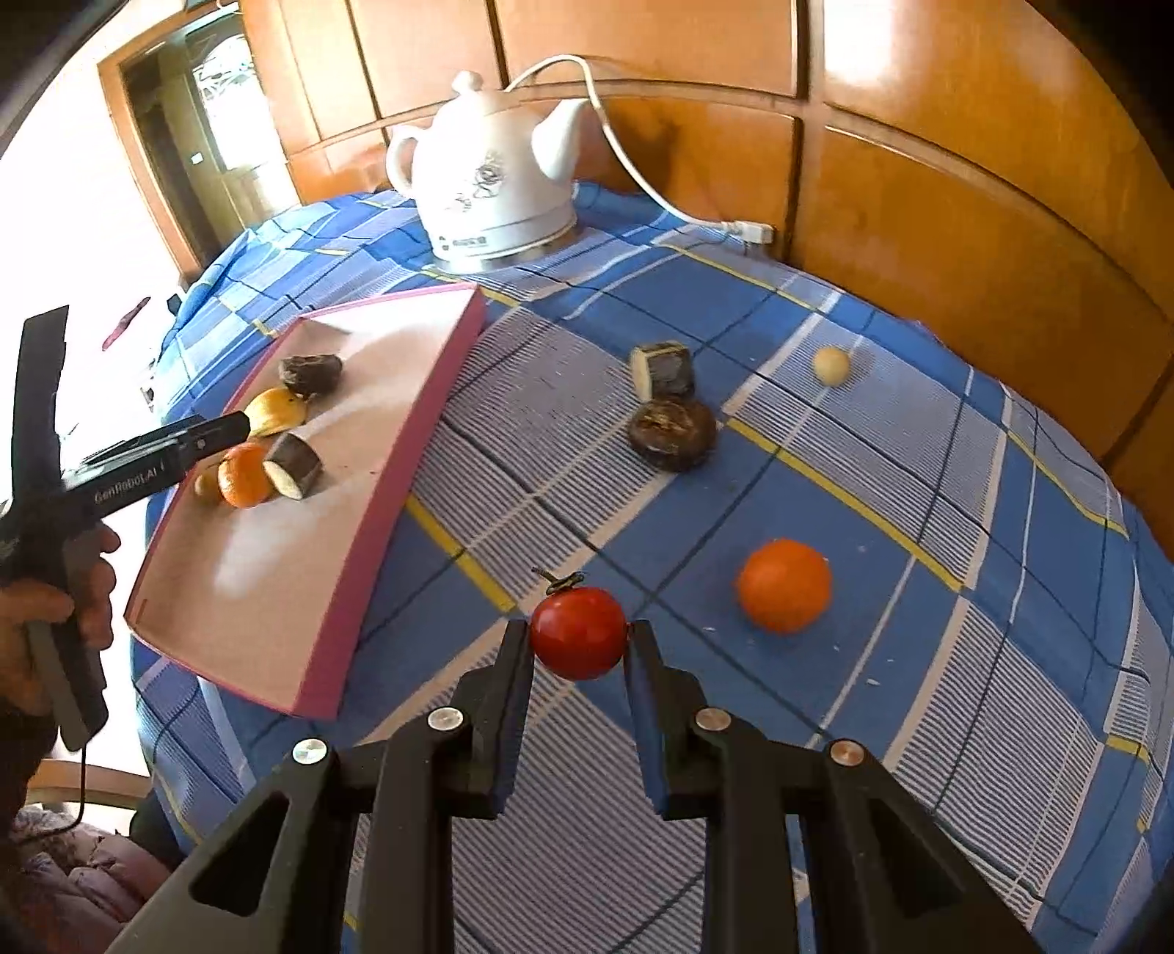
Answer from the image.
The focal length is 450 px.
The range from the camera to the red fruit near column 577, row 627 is 10.9cm.
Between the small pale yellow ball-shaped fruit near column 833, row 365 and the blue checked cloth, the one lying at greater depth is the small pale yellow ball-shaped fruit.
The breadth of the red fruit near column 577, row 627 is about 2.5cm.
